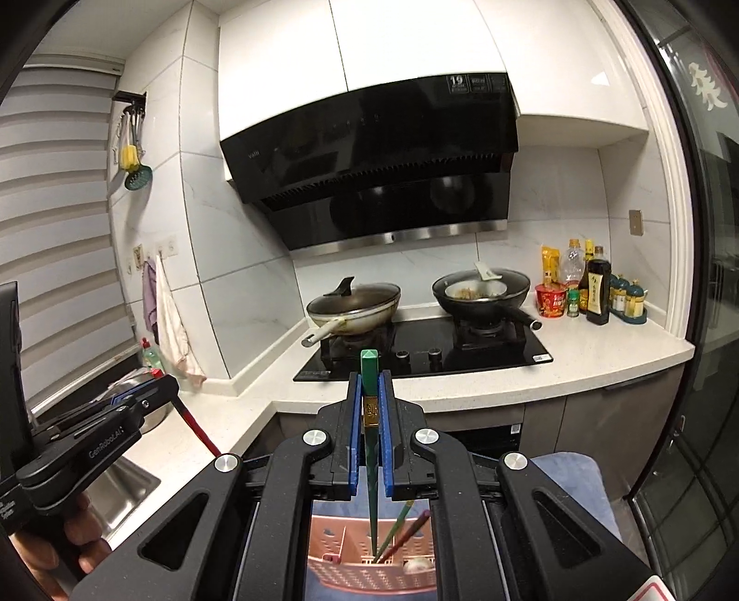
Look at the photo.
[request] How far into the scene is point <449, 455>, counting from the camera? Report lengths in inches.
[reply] 2.7 in from the camera.
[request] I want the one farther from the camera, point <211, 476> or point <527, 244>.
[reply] Point <527, 244> is more distant.
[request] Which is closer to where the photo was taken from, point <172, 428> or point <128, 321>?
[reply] It's point <172, 428>.
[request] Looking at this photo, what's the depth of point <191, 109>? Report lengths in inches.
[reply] Approximately 23.5 in.
